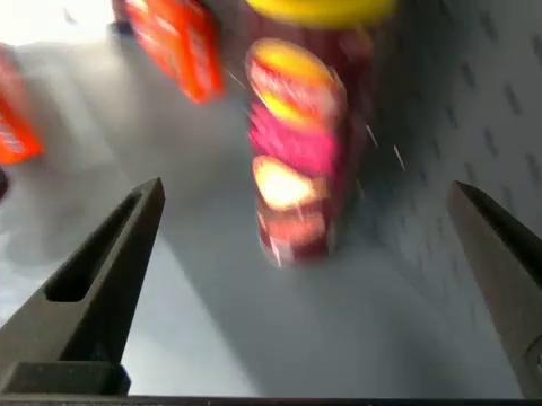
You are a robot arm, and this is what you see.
**I want to know how far the spot at (451,142) is from the camera.**
22.6 centimetres

**What's the distance to the spot at (68,181) from the camera position?**
37.8 centimetres

**Between the spot at (95,329) and the spot at (369,359), how far is it?**
23.8 centimetres

**which is nearer, the spot at (369,359) or the spot at (272,98)**
The spot at (272,98)

**Tell me how far into the scene the spot at (316,263) sits, measured from the camera.**
32.2 centimetres

**Tell me how far into the scene the spot at (190,130) sits, measured from the camera.**
43.6 centimetres

**the camera and the spot at (95,329) more than 5 centimetres apart?**
Yes

